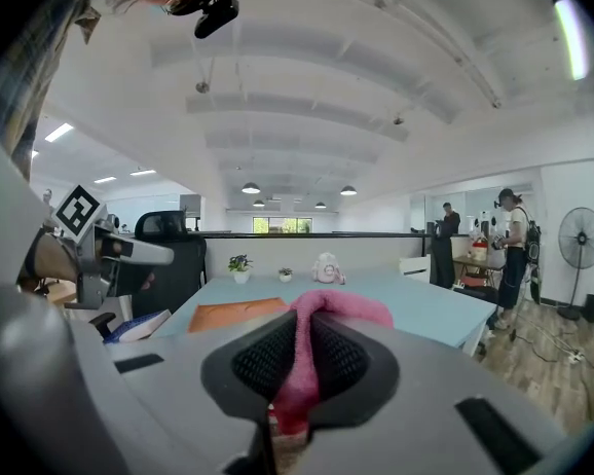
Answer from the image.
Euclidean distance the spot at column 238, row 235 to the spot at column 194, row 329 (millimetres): 683
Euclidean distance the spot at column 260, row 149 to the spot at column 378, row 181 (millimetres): 3753
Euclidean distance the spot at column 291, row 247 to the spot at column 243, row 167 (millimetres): 4793
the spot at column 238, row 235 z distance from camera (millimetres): 915
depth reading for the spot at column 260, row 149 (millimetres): 3961
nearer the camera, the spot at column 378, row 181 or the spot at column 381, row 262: spot at column 381, row 262
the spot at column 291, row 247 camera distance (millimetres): 964
